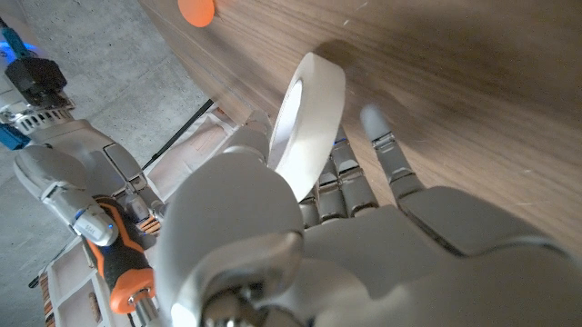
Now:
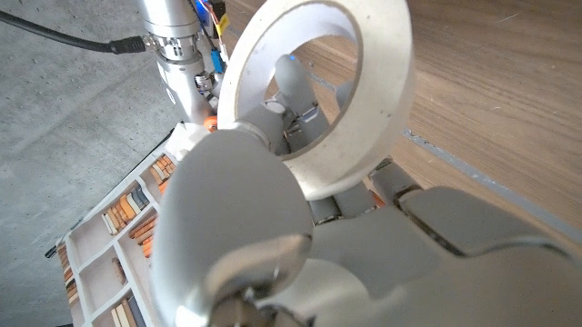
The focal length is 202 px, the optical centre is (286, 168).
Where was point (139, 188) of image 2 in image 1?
hidden
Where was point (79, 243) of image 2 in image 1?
[60, 275]
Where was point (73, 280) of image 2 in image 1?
[52, 314]
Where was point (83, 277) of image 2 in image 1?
[61, 312]
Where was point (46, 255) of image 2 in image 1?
[30, 285]
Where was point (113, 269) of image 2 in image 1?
[89, 305]
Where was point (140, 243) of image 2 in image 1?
hidden
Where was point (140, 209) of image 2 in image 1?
hidden
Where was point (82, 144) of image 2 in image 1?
hidden
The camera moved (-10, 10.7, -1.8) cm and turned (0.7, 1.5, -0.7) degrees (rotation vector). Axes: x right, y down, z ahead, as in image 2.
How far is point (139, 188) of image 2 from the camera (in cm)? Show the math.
In image 1: hidden, so can't triangulate
Estimated depth ≈ 78.0 cm
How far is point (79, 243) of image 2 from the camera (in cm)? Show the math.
In image 1: (60, 275)
Lens distortion: small, but non-square pixels can throw off triangulation
Estimated depth ≈ 73.2 cm
